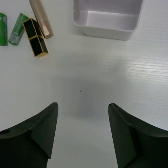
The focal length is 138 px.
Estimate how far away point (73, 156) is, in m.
0.311
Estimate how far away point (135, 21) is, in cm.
20.9
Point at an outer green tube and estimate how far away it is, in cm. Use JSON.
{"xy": [2, 28], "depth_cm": 29.7}
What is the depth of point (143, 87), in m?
0.260
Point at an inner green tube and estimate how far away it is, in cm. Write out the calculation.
Pixel: (17, 29)
Endpoints: (12, 44), (25, 15)
Size in the image = sqrt((25 - 12)**2 + (44 - 15)**2) = 32 px
True size ~ 6.8 cm
Depth = focal length * true size / size in the image = 138 * 6.8 / 32 = 29.3 cm
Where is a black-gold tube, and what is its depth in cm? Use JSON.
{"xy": [36, 37], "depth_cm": 27.3}
